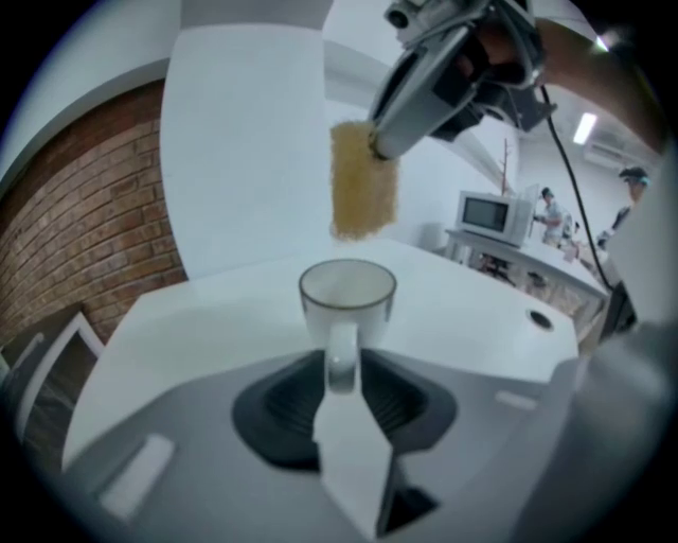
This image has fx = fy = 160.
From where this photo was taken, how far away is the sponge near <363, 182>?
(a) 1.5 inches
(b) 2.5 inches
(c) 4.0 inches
c
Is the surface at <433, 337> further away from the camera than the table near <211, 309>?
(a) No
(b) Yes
a
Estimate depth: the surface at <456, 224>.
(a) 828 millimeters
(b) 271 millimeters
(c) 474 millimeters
a
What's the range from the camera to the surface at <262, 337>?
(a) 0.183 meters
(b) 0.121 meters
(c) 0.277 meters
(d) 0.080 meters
a
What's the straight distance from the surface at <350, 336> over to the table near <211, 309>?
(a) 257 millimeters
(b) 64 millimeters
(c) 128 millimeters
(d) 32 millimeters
a
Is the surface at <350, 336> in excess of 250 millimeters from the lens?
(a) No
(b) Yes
a
